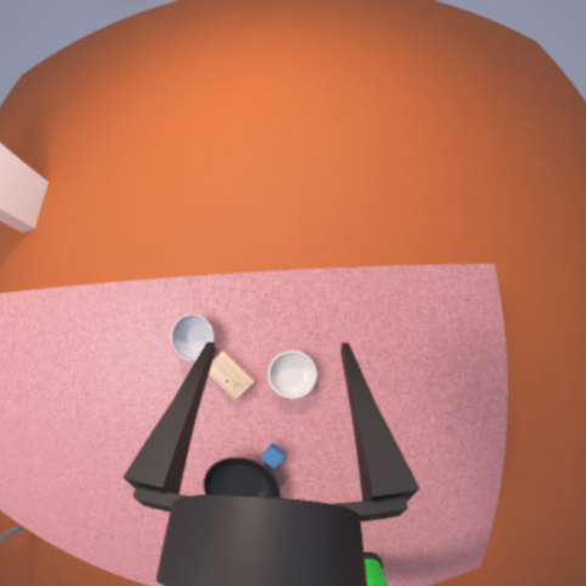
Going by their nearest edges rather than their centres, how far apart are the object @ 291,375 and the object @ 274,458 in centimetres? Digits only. 9.4
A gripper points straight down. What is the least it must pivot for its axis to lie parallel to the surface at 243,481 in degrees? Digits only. 90
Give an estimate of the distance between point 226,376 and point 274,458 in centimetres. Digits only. 17.0
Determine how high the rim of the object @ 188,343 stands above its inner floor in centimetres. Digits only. 2.9
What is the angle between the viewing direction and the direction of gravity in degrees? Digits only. 12
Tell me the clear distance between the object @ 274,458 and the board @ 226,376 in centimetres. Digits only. 10.4
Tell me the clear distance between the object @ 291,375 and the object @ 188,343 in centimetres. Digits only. 10.7
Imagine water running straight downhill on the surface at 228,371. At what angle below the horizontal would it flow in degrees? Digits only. 0
